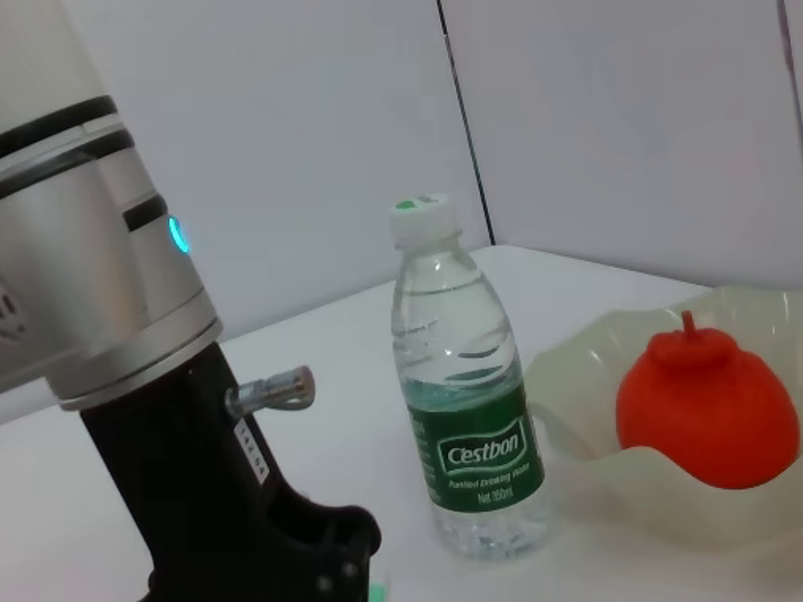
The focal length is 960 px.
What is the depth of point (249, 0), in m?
0.906
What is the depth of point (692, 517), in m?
0.434
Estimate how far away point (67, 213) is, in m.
0.284
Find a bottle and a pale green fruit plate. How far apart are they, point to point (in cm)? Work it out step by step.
Bottle: pixel (471, 428), depth ≈ 45.0 cm
Pale green fruit plate: pixel (588, 373), depth ≈ 55.5 cm
Difference in the image plane ≈ 8.3 cm
Depth difference = 55.5 - 45.0 = 10.5 cm
Total distance = √(difference in the image plane² + depth difference²) = √(8.3² + 10.5²) = 13.4 cm
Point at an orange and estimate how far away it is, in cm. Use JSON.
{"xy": [707, 396], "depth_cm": 47.4}
